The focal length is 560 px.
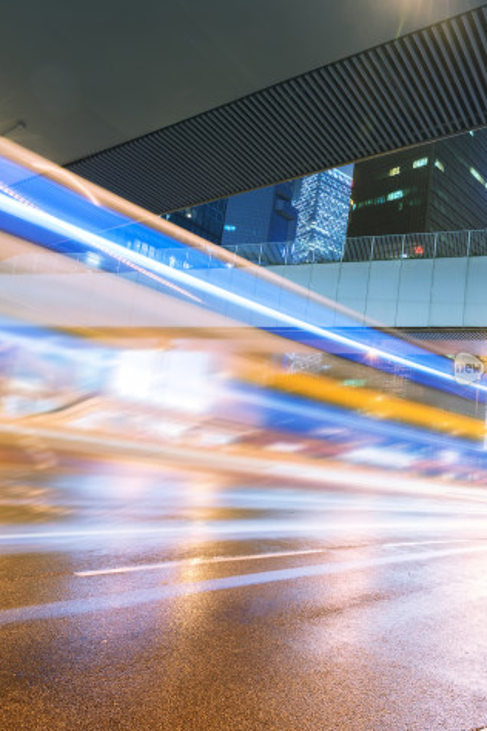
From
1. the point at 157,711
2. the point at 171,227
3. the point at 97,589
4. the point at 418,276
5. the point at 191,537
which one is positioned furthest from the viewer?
the point at 171,227

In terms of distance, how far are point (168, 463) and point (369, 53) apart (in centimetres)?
1882

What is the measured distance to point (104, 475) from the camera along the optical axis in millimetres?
20557

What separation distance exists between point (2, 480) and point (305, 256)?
17.0 meters

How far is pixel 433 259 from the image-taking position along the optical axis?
76.9 feet

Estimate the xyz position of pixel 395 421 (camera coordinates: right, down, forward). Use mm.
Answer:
(8725, 3213, 31514)

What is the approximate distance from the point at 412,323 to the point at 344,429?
8124mm

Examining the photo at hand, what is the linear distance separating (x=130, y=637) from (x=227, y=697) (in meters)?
1.36

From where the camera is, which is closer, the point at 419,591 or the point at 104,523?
the point at 419,591

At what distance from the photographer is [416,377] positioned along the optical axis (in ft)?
109

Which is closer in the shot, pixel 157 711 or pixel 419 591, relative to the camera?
pixel 157 711

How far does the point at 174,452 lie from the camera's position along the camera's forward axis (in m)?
26.0

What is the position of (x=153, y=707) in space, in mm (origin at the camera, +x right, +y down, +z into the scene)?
(-580, 2246, 3750)

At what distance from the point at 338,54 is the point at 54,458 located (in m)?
17.3

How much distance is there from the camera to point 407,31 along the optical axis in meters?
9.07

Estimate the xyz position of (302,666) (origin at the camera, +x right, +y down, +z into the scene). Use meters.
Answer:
(0.50, 2.46, 4.55)

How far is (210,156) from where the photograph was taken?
14.3m

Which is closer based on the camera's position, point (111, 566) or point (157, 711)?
point (157, 711)

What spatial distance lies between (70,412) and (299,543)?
52.5 ft

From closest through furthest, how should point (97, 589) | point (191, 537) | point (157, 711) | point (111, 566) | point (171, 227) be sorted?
1. point (157, 711)
2. point (97, 589)
3. point (111, 566)
4. point (191, 537)
5. point (171, 227)

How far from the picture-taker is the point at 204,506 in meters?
14.8

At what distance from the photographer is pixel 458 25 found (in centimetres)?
896

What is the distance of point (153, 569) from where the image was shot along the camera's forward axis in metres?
7.52
